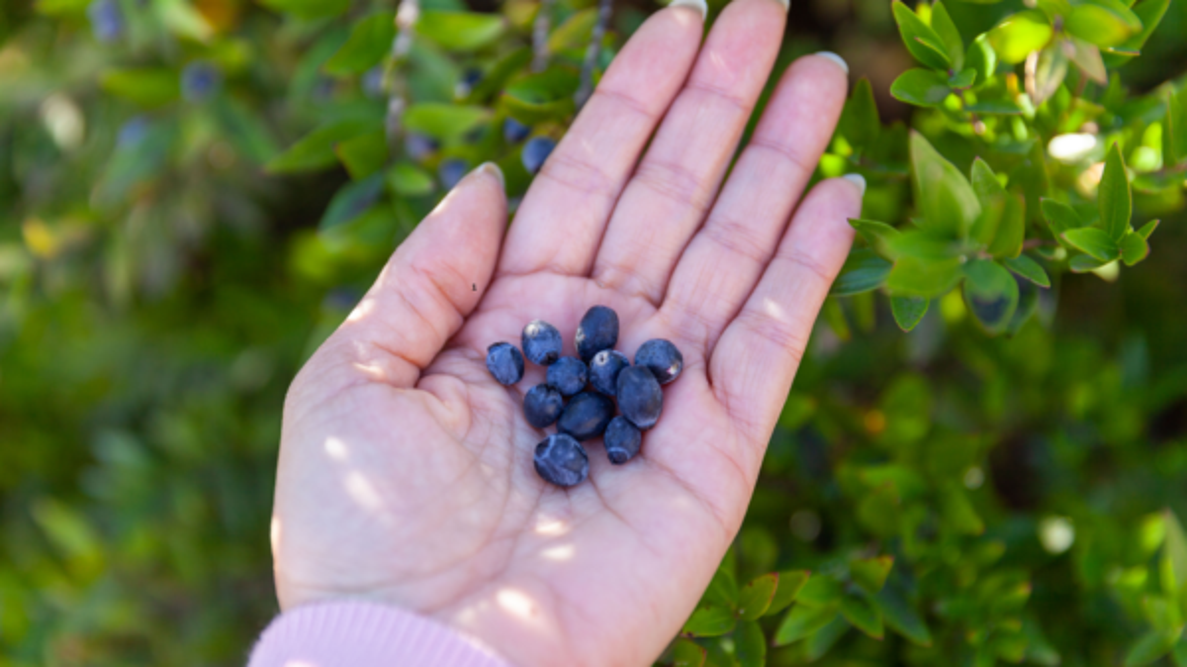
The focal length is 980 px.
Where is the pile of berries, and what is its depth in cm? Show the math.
Pixel: (582, 400)
Edge pixels: (499, 382), (679, 375)
Span in pixels = √((679 − 499)² + (382 − 375)²) = 180 px
Real span ≈ 5.1 cm
Distance from the camera = focal length × real span / span in pixels = 980 × 5.1 / 180 = 27.8 cm
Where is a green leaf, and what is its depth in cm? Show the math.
Pixel: (940, 190)
Edge pixels: (913, 133), (964, 236)
Span in pixels = √((964 − 913)² + (236 − 133)²) = 115 px
Real span ≈ 2.5 cm
Distance from the camera = focal length × real span / span in pixels = 980 × 2.5 / 115 = 21.3 cm
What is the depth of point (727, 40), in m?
0.303
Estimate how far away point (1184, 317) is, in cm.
41.5
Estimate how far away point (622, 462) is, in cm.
26.6
